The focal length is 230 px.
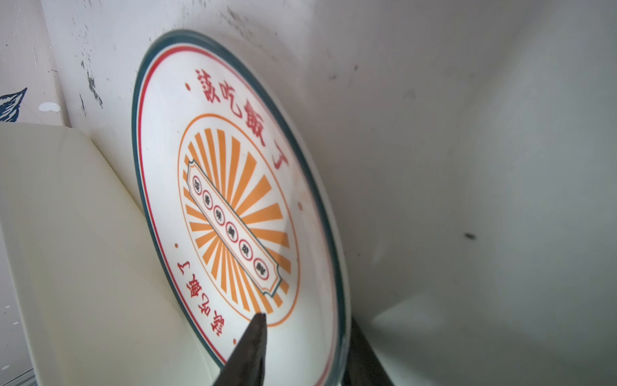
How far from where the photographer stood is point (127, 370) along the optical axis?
0.14 meters

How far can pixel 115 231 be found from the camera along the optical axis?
200mm

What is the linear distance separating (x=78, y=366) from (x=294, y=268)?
14.1cm

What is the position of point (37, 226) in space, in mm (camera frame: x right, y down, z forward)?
(-204, 24, 167)

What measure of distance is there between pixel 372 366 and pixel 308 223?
4.4cm

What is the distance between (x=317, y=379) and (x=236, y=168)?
8.9cm

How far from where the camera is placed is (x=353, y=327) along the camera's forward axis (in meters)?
0.08

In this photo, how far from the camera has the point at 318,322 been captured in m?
0.09

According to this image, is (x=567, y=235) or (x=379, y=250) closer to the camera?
(x=567, y=235)

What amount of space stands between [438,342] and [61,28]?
484mm

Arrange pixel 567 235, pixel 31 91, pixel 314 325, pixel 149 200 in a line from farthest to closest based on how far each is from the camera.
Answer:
1. pixel 31 91
2. pixel 149 200
3. pixel 314 325
4. pixel 567 235

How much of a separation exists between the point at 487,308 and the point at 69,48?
0.47 m

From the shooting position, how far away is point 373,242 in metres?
0.08

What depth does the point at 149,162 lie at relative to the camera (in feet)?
0.55

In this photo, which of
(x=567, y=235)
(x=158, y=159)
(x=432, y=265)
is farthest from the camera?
(x=158, y=159)

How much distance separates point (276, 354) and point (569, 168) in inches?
4.76

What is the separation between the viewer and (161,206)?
0.18 meters

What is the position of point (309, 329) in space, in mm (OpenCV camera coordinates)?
(0, 52, 94)

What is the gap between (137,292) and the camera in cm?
17.1

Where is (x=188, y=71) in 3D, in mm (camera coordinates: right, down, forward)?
(-56, -53, 106)

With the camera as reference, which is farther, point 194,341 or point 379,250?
point 194,341

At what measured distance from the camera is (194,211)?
0.14 m

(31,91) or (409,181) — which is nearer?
(409,181)
